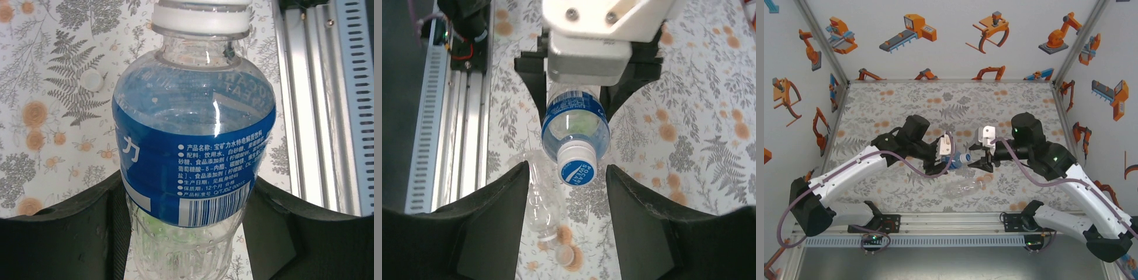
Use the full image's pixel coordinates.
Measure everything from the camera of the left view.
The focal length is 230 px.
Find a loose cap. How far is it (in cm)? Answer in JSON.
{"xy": [91, 79], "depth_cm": 34.4}
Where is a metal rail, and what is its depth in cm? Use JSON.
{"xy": [318, 99], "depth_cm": 32.2}
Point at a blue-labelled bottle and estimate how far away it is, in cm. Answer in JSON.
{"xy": [192, 151], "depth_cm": 6.8}
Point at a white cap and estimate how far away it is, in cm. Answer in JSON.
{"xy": [202, 20], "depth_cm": 6.3}
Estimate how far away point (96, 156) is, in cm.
33.7
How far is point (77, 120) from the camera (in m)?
0.343
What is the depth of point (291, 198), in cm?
8.8
